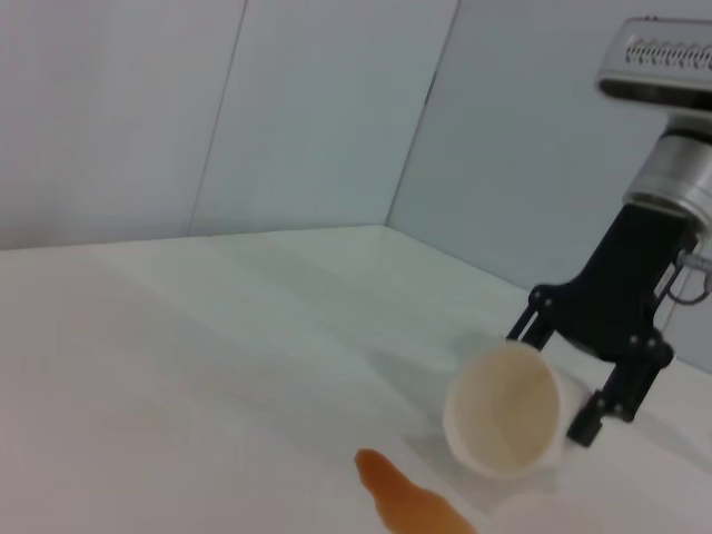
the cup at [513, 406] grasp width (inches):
2.7
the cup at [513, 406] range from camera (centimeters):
40.3
